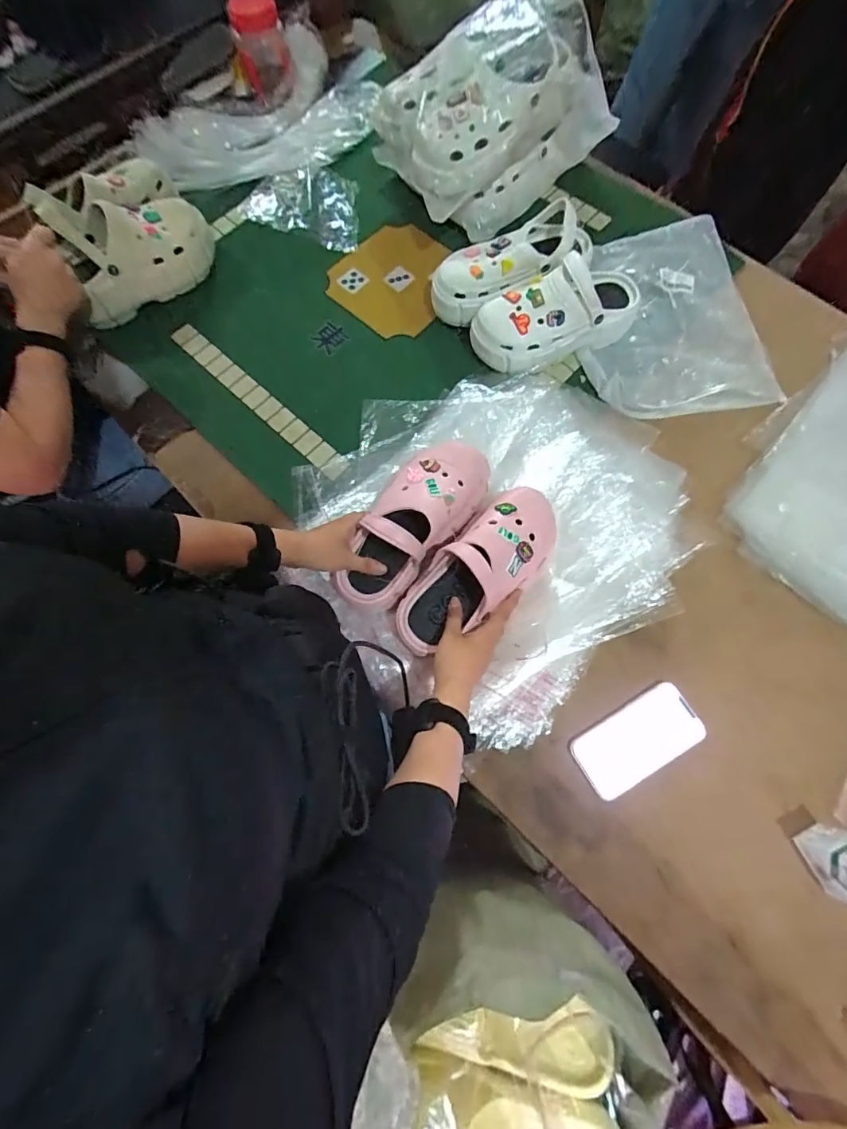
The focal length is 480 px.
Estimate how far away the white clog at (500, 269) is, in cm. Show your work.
Edge pixels: (432, 306), (578, 222)
True size ≈ 26.7 cm
Size in pixels = √((578 − 432)² + (306 − 222)²) = 168 px
Distance from the camera = focal length × true size ÷ size in pixels = 480 × 26.7 ÷ 168 = 76.3 cm
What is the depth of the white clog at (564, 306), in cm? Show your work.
Edge pixels: (484, 363), (629, 278)
True size ≈ 25.9 cm
Size in pixels = √((629 − 484)² + (363 − 278)²) = 168 px
Distance from the camera = focal length × true size ÷ size in pixels = 480 × 25.9 ÷ 168 = 74.0 cm
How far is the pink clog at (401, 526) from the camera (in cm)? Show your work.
Edge pixels: (475, 448), (341, 596)
True size ≈ 24.5 cm
Size in pixels = √((475 − 341)² + (596 − 448)²) = 200 px
Distance from the camera = focal length × true size ÷ size in pixels = 480 × 24.5 ÷ 200 = 58.8 cm
